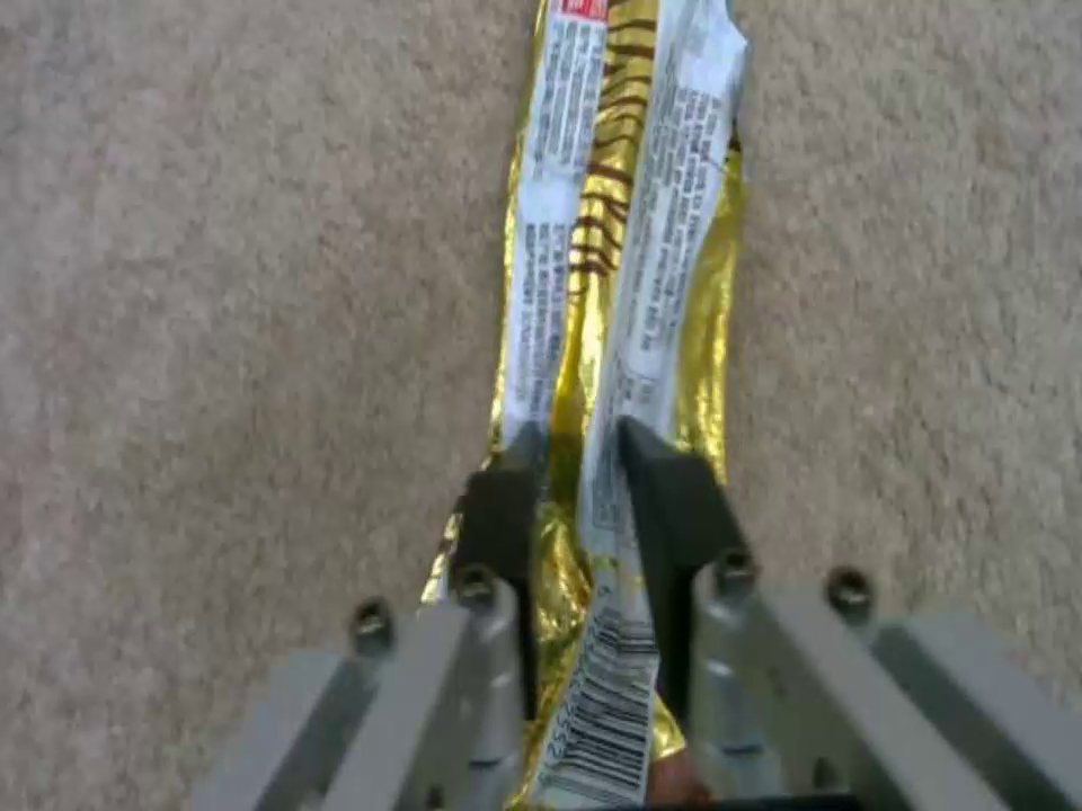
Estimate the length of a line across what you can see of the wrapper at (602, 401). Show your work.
Real size ≈ 5.5 cm
Edges: (494, 394), (724, 410)
Size in the image = √((724 - 494)² + (410 - 394)²) = 231 px
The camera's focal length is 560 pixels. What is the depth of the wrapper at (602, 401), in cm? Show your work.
Distance = focal length · real size / size in the image = 560 · 5.5 / 231 = 13.3 cm
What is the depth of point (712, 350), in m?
0.131
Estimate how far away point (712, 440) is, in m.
0.128
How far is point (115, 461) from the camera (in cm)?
12.6
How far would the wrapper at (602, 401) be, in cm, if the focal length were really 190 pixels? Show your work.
Distance = focal length · real size / size in the image = 190 · 5.5 / 231 = 4.5 cm
